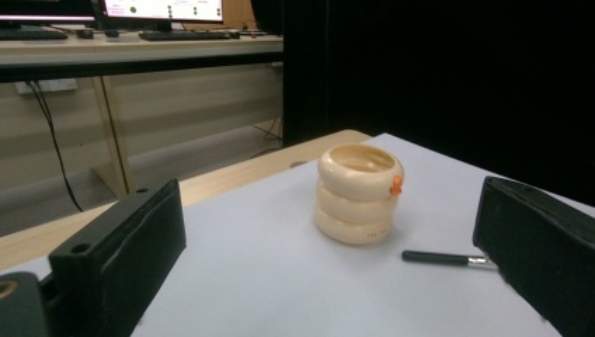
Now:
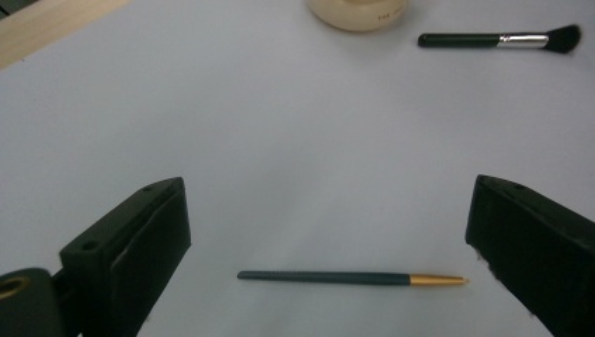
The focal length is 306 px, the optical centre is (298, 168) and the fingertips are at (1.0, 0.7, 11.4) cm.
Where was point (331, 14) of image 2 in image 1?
[332, 230]
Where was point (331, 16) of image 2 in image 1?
[332, 231]
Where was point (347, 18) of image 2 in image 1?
[344, 234]
